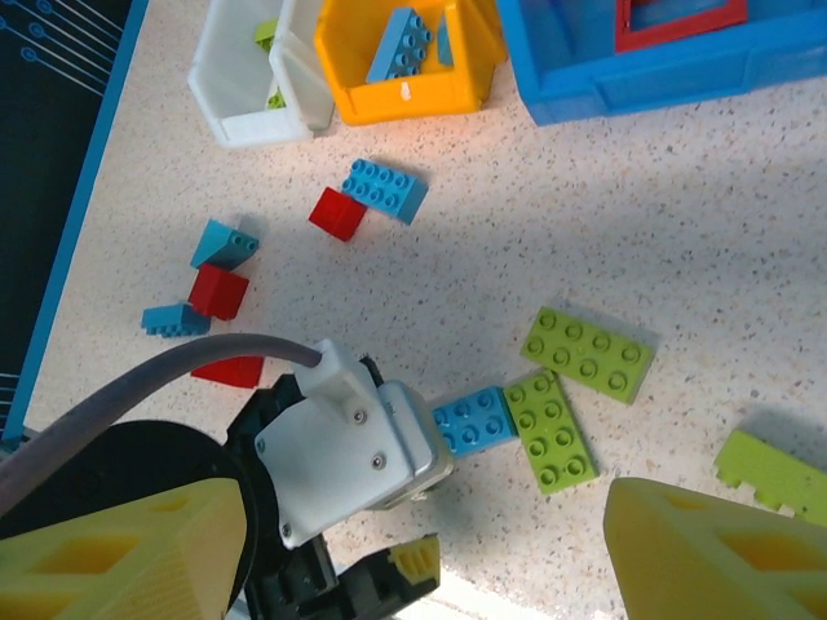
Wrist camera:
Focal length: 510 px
**Question:** A horizontal scan of the image sees the red cube located at (216, 293) before the small light blue brick located at (474, 423). At which edge, right or left, does the scan finish?
**Answer:** Right

**Question:** If you swept your gaze across the photo from one side edge to the other, which edge, right or left, should you start from to reach the red cube located at (216, 293) as early as possible?
**Answer:** Left

**Question:** If the small light blue brick located at (474, 423) and the red cube located at (216, 293) were towed in a line straight toward the camera, would the red cube located at (216, 293) be in front?
**Answer:** No

